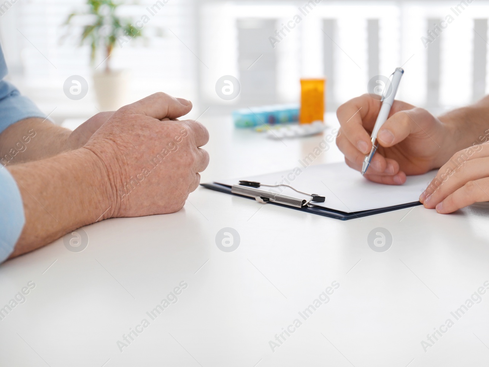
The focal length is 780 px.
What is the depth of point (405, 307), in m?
0.66
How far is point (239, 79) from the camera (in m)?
2.59
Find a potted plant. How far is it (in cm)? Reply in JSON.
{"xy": [106, 42], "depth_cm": 244.2}
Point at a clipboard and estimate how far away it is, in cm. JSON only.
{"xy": [330, 188], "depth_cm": 93.8}
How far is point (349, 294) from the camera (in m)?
0.68
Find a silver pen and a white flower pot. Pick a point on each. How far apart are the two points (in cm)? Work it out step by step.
Silver pen: pixel (383, 113), depth ≈ 98.8 cm
White flower pot: pixel (111, 89), depth ≈ 231.6 cm
Offset across the image ≈ 69.2 cm
Depth offset = 231.6 - 98.8 = 132.8 cm
Total distance = sqrt(offset across the image^2 + depth offset^2) = sqrt(69.2^2 + 132.8^2) = 149.7 cm
